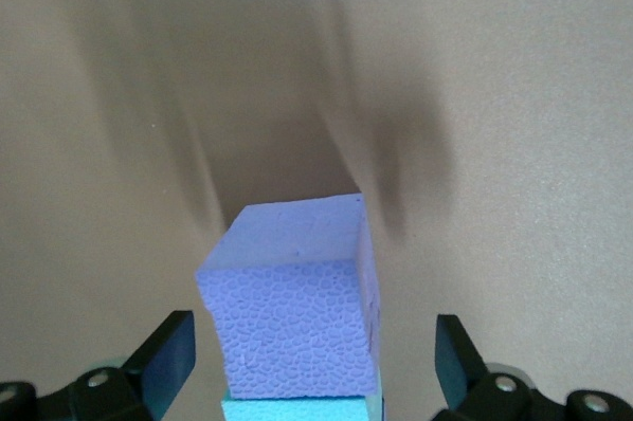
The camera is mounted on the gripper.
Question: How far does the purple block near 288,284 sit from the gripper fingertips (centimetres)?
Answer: 4 cm

